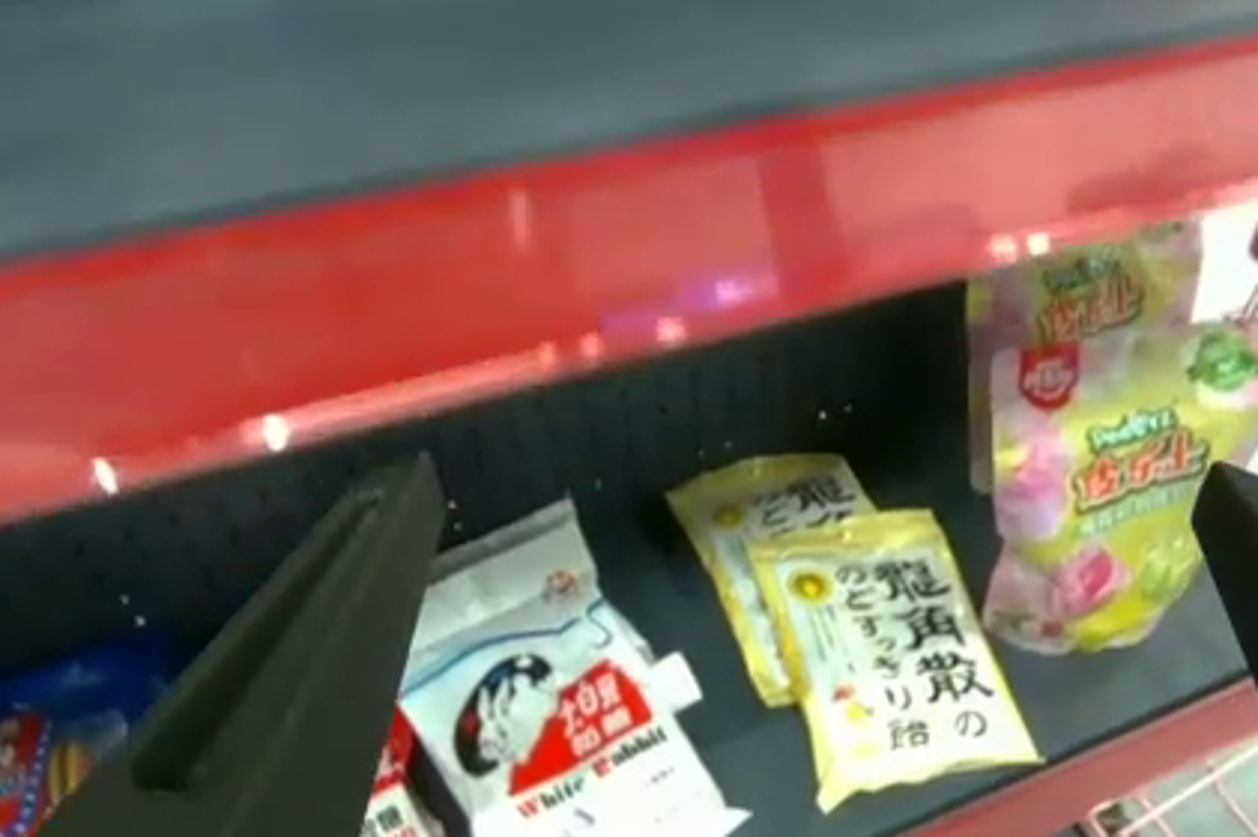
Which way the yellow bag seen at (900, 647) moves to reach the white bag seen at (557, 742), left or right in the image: left.
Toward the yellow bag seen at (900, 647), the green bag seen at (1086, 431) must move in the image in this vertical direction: down.
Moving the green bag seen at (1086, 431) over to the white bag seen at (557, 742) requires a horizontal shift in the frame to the left.
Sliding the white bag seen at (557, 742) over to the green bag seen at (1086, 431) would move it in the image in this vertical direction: up.
